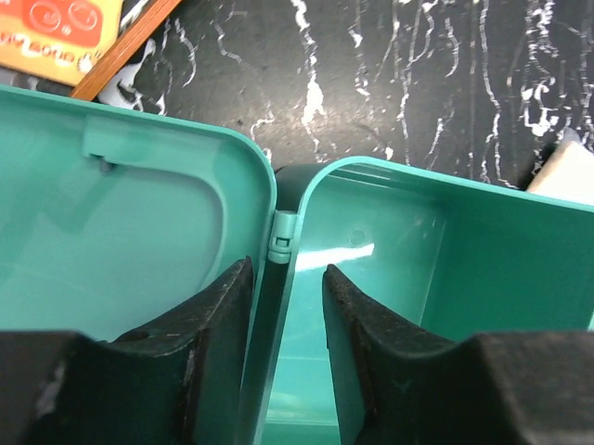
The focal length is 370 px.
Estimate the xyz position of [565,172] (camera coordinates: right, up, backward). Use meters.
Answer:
(0.214, 0.041, -0.279)

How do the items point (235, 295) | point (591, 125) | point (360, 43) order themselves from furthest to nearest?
point (591, 125) > point (360, 43) > point (235, 295)

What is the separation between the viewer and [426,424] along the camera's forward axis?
42mm

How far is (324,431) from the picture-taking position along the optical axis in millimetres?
284

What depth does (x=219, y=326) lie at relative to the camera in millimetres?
86

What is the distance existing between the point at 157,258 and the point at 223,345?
0.097 m

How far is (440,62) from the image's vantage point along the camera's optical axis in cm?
26.5

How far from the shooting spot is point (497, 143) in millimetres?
285

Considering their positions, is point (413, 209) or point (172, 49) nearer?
point (172, 49)

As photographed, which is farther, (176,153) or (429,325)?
(429,325)

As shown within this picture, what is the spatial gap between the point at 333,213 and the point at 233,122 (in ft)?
0.309

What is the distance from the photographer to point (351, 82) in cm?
25.5

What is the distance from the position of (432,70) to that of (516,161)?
0.103 metres

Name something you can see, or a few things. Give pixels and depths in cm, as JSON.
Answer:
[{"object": "hinge", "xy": [280, 242], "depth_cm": 13.6}]

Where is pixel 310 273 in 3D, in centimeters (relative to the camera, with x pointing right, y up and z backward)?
(1.5, -3.5, -26.8)

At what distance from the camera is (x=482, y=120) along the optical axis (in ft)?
0.916

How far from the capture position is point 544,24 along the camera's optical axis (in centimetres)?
27.6

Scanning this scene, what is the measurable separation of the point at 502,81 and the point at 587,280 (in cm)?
17.1
